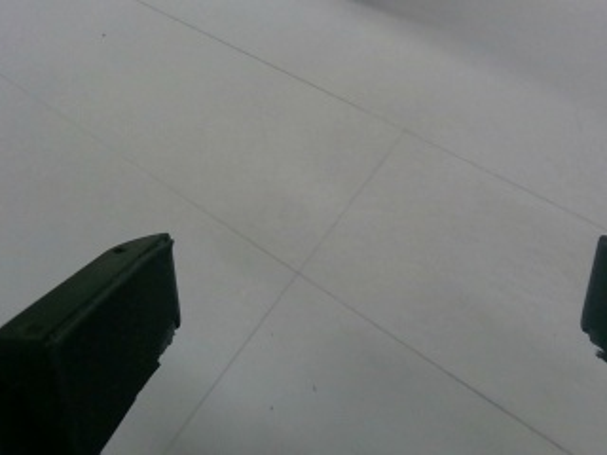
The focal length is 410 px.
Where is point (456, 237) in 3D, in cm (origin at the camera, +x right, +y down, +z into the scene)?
(7.0, 0.5, 18.2)

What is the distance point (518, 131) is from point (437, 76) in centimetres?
5.4

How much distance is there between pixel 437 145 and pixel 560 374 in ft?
0.382

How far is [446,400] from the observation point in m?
0.157

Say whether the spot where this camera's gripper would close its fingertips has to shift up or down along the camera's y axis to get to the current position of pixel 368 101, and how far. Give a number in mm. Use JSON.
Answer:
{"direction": "up", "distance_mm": 75}

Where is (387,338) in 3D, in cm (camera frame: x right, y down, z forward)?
(3.6, 4.6, 17.0)

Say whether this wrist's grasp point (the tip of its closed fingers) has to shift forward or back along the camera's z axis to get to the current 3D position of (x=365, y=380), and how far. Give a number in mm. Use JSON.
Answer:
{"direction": "forward", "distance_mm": 54}

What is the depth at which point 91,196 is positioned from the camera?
0.222 m

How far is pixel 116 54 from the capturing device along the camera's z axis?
263 mm

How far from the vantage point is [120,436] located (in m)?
0.173

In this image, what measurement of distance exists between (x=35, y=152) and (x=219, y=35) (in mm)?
124

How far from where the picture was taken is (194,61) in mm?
251

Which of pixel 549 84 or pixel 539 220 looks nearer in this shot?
pixel 539 220

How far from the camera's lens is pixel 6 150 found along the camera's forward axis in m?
0.244

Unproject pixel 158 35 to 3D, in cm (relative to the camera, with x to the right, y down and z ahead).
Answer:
(-9.0, -12.0, 26.5)

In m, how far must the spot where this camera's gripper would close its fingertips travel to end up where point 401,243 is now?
0.079

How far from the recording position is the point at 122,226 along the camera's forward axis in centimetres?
21.2

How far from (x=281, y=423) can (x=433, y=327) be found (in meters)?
0.073

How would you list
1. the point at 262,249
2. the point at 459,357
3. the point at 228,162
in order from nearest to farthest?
the point at 459,357
the point at 262,249
the point at 228,162

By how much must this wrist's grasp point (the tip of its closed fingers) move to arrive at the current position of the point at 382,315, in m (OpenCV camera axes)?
(0.015, 0.031, 0.063)

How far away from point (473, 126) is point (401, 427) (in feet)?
0.481

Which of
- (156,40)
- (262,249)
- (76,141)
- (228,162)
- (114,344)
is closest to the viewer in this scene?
(114,344)

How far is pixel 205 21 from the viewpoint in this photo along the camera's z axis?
0.866ft

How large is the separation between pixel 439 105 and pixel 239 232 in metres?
0.122

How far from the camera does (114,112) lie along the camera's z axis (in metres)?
0.243

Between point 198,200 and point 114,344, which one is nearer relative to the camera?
point 114,344
